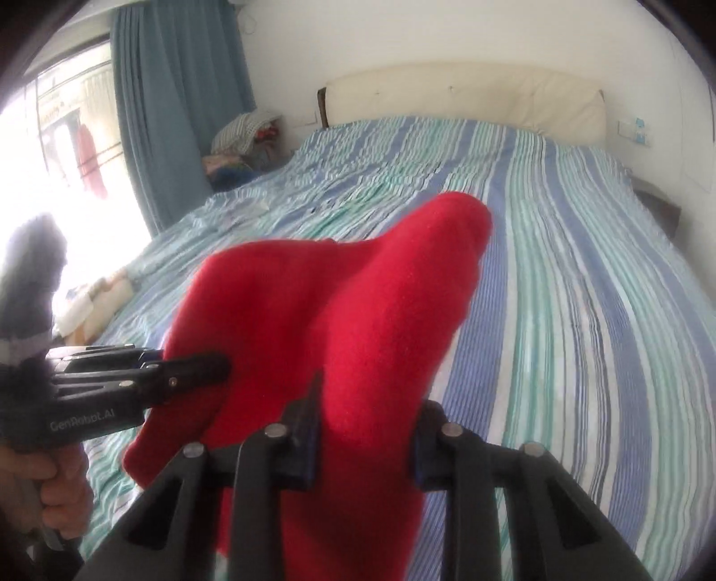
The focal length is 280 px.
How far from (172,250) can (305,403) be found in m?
0.87

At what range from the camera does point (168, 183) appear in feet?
4.32

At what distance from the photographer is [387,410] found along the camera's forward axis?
9.0cm

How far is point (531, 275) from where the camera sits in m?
0.32

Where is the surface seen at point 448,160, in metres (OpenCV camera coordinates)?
(0.333, -0.561, 0.904)

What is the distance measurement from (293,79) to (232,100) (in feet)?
1.86

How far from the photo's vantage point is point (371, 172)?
918 mm

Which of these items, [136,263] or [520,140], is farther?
[520,140]

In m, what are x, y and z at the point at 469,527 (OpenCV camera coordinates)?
(0.024, 0.049, 0.042)

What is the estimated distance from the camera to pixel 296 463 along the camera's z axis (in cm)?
7.0

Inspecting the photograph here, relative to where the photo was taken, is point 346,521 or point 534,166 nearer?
point 346,521

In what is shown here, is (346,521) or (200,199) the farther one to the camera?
(200,199)

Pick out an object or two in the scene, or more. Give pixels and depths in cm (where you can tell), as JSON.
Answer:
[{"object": "blue curtain", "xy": [179, 98]}, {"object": "cream headboard", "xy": [470, 94], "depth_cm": 93.9}]

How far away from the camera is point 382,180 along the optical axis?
0.82 m

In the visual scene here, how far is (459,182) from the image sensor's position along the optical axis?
0.73 metres

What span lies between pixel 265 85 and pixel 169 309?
2.14 m

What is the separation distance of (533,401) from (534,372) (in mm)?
33

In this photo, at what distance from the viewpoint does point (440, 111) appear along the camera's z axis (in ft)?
3.45
